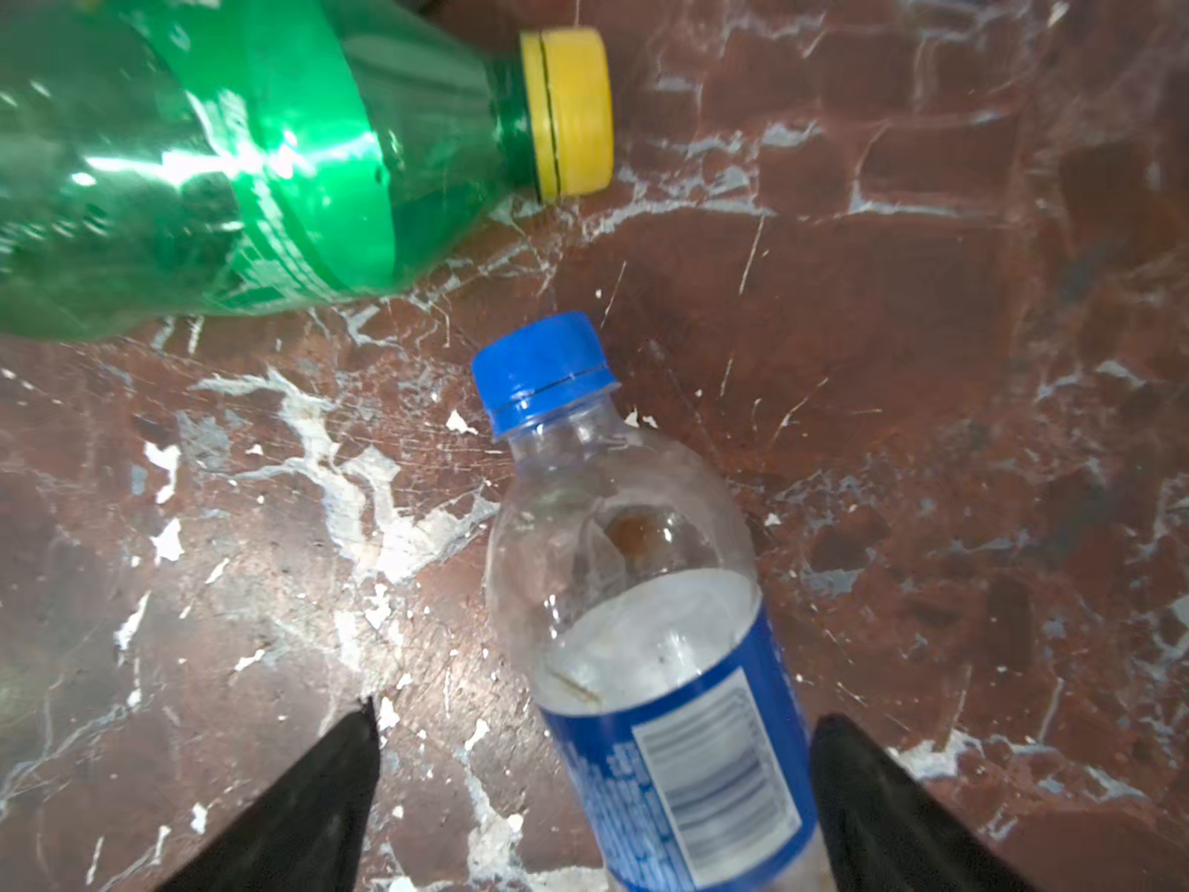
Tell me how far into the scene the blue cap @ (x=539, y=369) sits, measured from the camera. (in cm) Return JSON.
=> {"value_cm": 10.3}
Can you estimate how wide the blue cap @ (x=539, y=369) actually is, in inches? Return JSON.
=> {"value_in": 0.7}
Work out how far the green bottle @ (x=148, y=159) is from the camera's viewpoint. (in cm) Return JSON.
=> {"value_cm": 9.0}
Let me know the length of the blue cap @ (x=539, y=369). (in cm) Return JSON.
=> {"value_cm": 2.8}
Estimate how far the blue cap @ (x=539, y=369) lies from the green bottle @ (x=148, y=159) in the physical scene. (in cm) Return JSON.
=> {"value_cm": 7.8}
